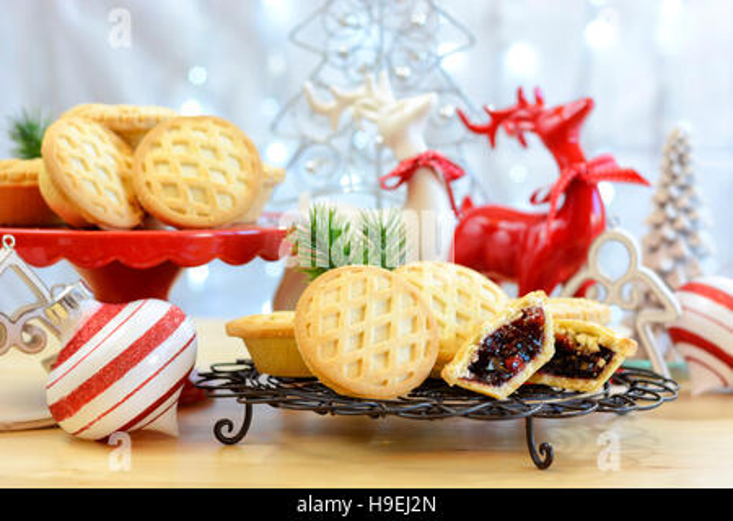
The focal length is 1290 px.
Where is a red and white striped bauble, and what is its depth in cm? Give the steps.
Location: (122, 370)
Endpoints: (59, 424), (186, 318)
Size in the image = √((186 − 59)² + (424 − 318)²) = 165 px
Real size ≈ 8.2 cm
Depth = focal length × real size ÷ size in the image = 1290 × 8.2 ÷ 165 = 64.1 cm
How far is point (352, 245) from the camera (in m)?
0.679
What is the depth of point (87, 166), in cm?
69.4
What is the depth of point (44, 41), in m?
1.147
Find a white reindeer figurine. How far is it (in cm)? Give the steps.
Location: (403, 145)
Endpoints: (385, 72), (411, 259)
Size in the image = √((411 − 385)² + (259 − 72)²) = 189 px
Real size ≈ 11.9 cm
Depth = focal length × real size ÷ size in the image = 1290 × 11.9 ÷ 189 = 81.2 cm
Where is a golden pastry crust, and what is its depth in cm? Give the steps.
Location: (365, 332)
Endpoints: (302, 295), (430, 368)
Size in the image = √((430 − 302)² + (368 − 295)²) = 147 px
Real size ≈ 7.1 cm
Depth = focal length × real size ÷ size in the image = 1290 × 7.1 ÷ 147 = 62.3 cm
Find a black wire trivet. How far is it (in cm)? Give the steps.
Location: (432, 399)
Endpoints: (197, 386), (673, 399)
Size in the image = √((673 − 197)² + (399 − 386)²) = 476 px
Real size ≈ 23.2 cm
Depth = focal length × real size ÷ size in the image = 1290 × 23.2 ÷ 476 = 62.9 cm
